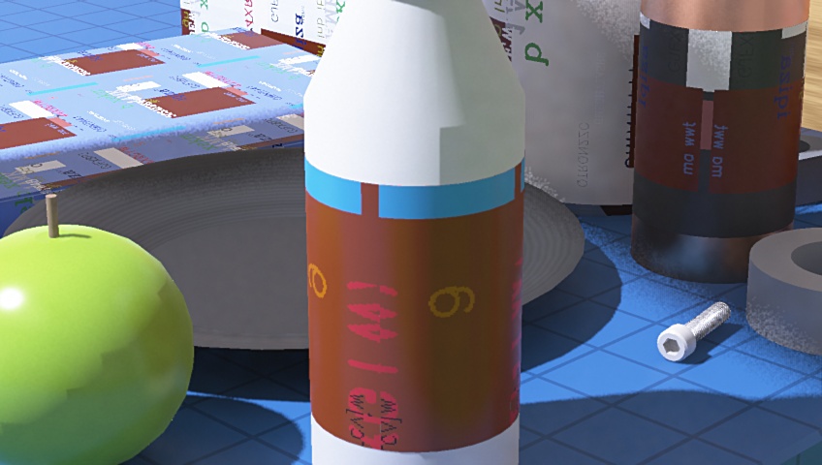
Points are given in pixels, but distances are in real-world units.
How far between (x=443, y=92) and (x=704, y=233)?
0.598 feet

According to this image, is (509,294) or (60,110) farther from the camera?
(60,110)

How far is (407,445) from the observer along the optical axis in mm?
417

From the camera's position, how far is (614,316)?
0.533 meters

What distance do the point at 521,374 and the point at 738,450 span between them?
6.9 centimetres

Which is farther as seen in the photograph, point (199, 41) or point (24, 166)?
point (199, 41)

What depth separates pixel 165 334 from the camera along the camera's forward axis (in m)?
0.423

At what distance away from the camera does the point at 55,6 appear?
0.918 metres

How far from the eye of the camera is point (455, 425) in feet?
1.368

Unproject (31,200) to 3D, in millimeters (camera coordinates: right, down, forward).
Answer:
(-125, -11, 597)

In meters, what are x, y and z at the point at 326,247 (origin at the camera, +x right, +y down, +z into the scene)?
(-0.019, 0.003, 0.411)

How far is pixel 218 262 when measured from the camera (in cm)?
56.5

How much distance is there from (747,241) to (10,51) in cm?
40.7

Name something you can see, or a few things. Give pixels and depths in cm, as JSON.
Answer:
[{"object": "bolt", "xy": [691, 332], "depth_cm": 50.1}]

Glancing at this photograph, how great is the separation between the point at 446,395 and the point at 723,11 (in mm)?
174

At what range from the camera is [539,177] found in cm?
61.2

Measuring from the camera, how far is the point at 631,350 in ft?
1.673

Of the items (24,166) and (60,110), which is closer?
(24,166)
